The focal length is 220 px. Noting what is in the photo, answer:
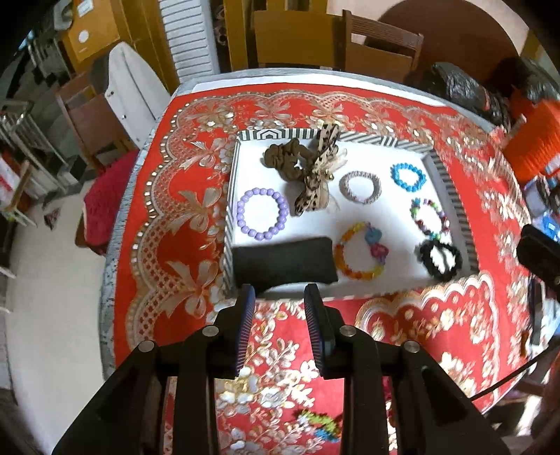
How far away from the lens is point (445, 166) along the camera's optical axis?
10.49 inches

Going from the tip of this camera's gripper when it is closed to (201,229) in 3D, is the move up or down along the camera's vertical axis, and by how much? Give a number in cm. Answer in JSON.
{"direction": "up", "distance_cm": 4.2}

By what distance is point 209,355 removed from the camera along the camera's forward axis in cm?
6.6

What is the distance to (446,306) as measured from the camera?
219mm

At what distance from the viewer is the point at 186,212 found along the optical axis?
0.268 m

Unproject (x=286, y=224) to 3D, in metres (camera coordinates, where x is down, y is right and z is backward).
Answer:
(-0.012, 0.007, -0.260)

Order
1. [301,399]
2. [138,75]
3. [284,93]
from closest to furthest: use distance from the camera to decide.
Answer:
[301,399], [284,93], [138,75]

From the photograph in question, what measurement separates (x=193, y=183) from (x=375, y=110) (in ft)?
1.282

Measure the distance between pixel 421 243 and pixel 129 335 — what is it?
1.334 ft

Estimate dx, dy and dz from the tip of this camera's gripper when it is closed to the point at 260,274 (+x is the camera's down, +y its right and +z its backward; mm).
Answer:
(4, -19, -78)

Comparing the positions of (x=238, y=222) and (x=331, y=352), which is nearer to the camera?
(x=331, y=352)

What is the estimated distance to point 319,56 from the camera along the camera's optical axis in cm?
69.0

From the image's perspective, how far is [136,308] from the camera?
21.5 centimetres

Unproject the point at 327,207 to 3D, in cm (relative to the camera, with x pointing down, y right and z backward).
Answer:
(-3.6, 6.0, -26.9)

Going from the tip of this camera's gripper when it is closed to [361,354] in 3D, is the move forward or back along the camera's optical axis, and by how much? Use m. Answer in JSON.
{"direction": "back", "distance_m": 0.067}

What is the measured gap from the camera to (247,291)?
0.371 feet

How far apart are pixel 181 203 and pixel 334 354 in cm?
27.2

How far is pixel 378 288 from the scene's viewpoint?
9.01 inches

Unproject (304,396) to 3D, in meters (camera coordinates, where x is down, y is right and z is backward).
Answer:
(0.174, 0.026, -0.184)

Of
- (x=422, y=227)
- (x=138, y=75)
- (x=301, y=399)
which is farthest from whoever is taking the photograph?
(x=138, y=75)

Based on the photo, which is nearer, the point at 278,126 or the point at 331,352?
the point at 331,352

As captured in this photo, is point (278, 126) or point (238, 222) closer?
point (238, 222)

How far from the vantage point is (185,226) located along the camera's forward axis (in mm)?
260

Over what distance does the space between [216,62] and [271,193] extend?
104.8 centimetres

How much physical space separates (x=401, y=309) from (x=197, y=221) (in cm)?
27.9

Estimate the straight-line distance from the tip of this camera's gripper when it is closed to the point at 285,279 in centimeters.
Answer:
7.8

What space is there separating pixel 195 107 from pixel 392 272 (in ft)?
1.516
